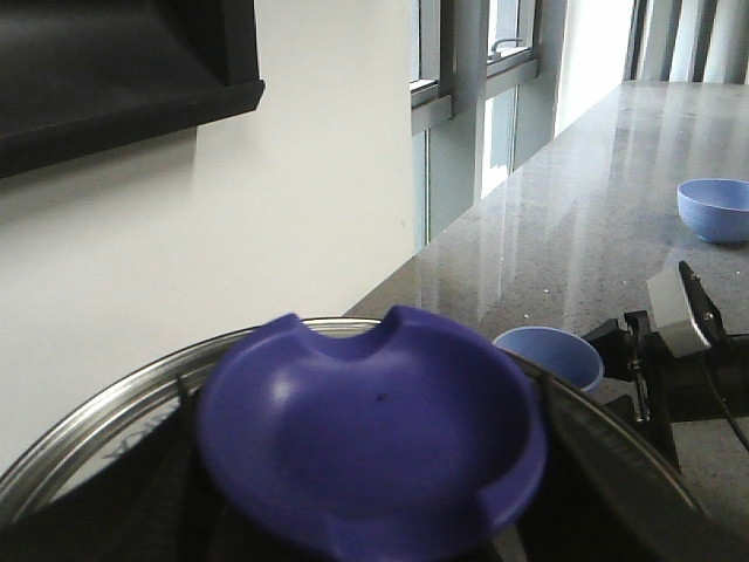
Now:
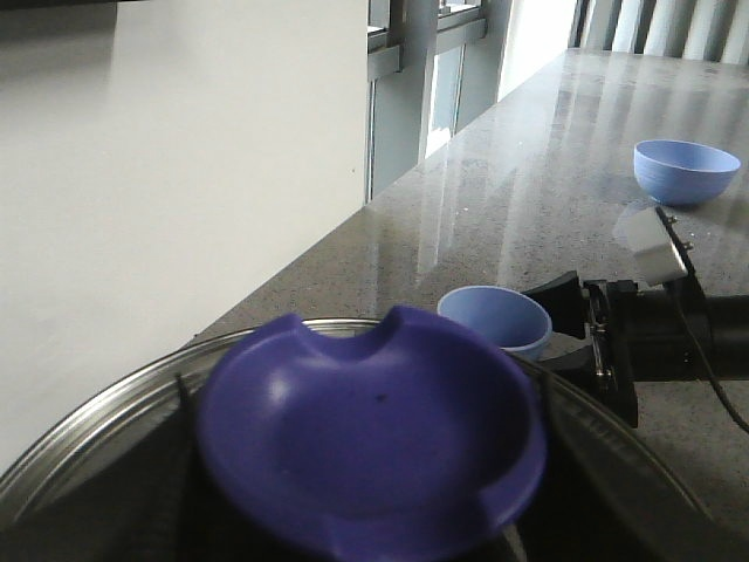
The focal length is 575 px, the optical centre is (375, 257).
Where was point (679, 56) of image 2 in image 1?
[740, 82]
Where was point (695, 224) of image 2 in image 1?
[742, 261]
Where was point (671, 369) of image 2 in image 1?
[680, 410]
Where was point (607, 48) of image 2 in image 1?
[664, 79]
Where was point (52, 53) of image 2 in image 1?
[150, 163]
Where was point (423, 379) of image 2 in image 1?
moved
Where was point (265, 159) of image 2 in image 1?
[321, 224]
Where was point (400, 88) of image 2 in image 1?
[453, 134]
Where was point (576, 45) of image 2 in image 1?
[631, 77]
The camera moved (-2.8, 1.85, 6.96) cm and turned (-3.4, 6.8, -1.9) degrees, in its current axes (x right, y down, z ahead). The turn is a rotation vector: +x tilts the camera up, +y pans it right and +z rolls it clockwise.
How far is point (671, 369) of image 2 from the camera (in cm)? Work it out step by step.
Same point in image 1: (680, 410)
Lens distortion: small
Without the rotation = (680, 410) rotated by (3.4, -6.8, 1.9) degrees = (590, 375)
Parallax in x = 590 − 671 = -81 px
Pixels from centre = 590 − 375 = 215 px
Depth = (focal length × move right − pixels from centre × move ahead) / parallax = (575 × (-2.8) − 215 × 6.96) / (-81) = (-1610 − 1496.4) / (-81) = -3106.4 / (-81) = 38.4 cm
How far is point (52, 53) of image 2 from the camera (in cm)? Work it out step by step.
Same point in image 1: (150, 163)
Lens distortion: small
Without the rotation = (150, 163) rotated by (3.4, -6.8, 1.9) degrees = (68, 112)
Parallax in y = 112 − 53 = 59 px
Pixels from centre = 112 − 257 = -145 px
Depth = (focal length × move down − pixels from centre × move ahead) / parallax = (575 × 1.85 − (-145) × 6.96) / 59 = (1063.75 − (-1009.2)) / 59 = 2072.95 / 59 = 35.1 cm
